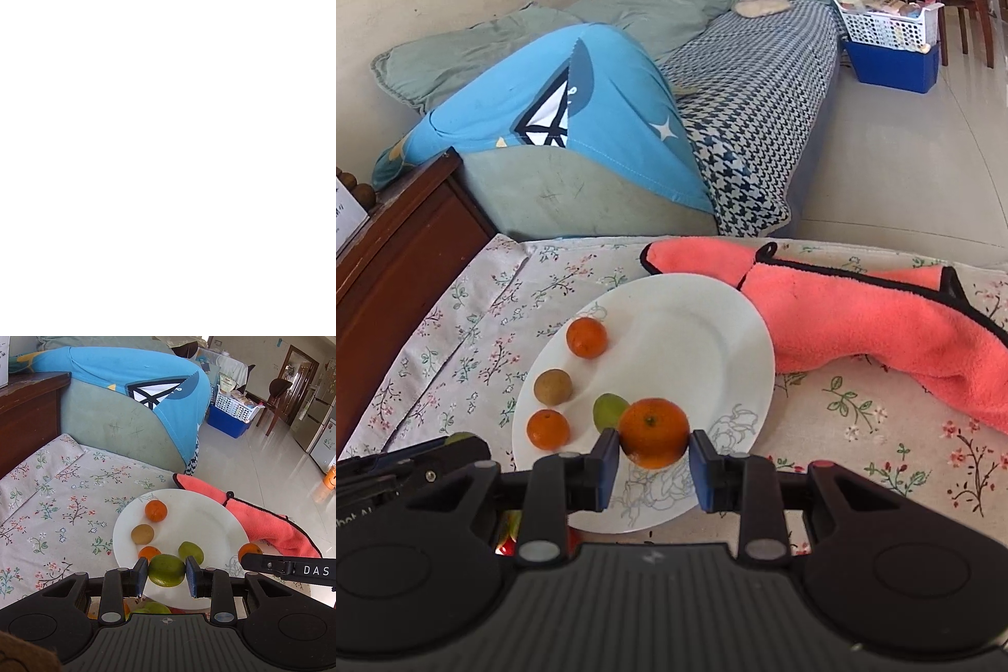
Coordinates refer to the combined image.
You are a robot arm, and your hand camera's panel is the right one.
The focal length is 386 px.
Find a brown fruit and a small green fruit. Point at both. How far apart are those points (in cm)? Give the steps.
Brown fruit: at (553, 386), depth ≈ 28.2 cm
Small green fruit: at (608, 409), depth ≈ 24.4 cm
Gap across the image ≈ 4.8 cm
Depth gap = 28.2 - 24.4 = 3.8 cm
Straight-line distance = √(gap across the image² + depth gap²) = √(4.8² + 3.8²) = 6.1 cm
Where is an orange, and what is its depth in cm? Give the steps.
Location: (653, 432)
Edges: (643, 398), (666, 466)
Size in the image = √((666 - 643)² + (466 - 398)²) = 72 px
Physical size ≈ 2.7 cm
Distance from the camera = focal length · physical size / size in the image = 386 · 2.7 / 72 = 14.5 cm
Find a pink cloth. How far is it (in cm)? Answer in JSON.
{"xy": [890, 336], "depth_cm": 18.6}
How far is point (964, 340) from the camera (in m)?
0.16
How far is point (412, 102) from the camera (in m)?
0.53
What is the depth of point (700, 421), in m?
0.23
